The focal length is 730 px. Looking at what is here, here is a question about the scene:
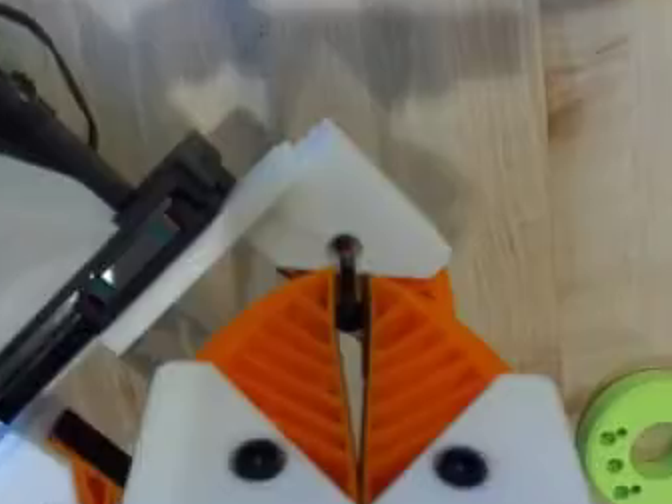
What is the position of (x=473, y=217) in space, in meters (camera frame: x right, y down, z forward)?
(0.075, -0.019, 0.398)

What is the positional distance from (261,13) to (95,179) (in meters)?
0.18

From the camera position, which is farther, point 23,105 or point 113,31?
point 113,31

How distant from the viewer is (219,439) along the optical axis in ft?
0.46

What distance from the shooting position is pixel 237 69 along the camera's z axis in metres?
0.37

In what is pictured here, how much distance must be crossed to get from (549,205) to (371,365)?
0.845 feet

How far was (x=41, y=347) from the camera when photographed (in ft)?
0.67

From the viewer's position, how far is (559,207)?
1.307 ft

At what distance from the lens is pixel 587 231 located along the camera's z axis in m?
0.40

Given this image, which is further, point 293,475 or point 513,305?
point 513,305

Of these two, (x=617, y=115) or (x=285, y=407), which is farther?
(x=617, y=115)

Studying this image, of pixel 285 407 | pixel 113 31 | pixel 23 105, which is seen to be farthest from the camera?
pixel 113 31

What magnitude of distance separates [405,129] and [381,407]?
244 mm

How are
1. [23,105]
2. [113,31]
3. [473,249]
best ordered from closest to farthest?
[23,105] < [113,31] < [473,249]

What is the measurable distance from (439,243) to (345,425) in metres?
0.09

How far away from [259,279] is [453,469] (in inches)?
10.85

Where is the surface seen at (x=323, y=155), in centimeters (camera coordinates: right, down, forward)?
(-0.4, -2.7, 20.4)

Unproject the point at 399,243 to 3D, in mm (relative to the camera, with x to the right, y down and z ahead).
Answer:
(19, -3, 220)

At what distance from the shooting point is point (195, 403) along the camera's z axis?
149mm

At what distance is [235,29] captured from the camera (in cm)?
36.7

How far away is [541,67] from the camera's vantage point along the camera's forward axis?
1.242 ft

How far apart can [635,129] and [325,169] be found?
0.25 m

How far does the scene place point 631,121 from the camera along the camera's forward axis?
0.39m
